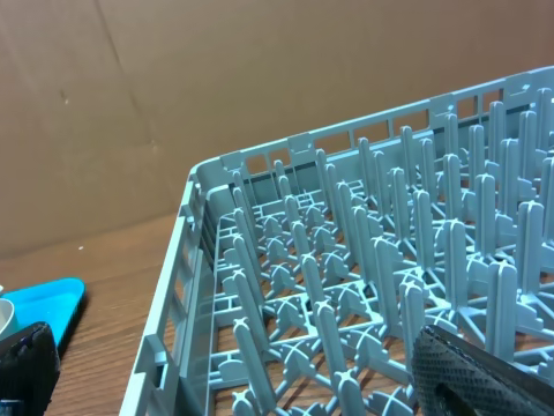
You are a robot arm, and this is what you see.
- How far must the end effector move forward until its tips are level with the dish rack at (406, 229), in cm? Just the number.
= 26.7
- What's the left-right separation from the fingertips to the dish rack, in cm?
= 17.6 to the right
